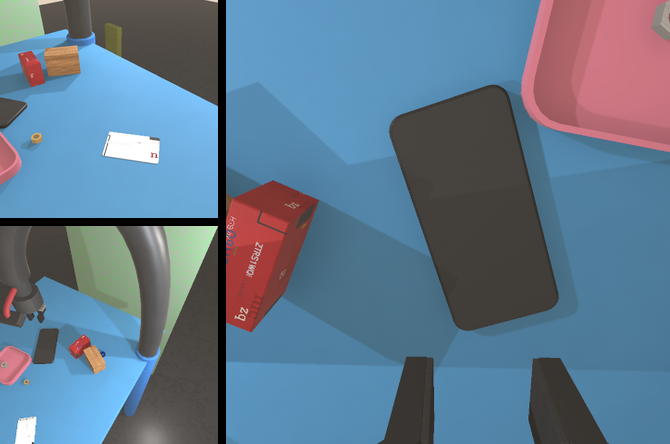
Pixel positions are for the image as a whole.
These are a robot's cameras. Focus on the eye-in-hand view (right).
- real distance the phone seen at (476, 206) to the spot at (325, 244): 10.8 cm
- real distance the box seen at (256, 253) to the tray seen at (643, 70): 24.7 cm
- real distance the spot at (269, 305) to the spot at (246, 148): 10.3 cm
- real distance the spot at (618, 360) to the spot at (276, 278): 25.3 cm
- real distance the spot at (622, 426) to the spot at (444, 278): 19.6 cm
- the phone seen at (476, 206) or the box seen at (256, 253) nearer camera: the box
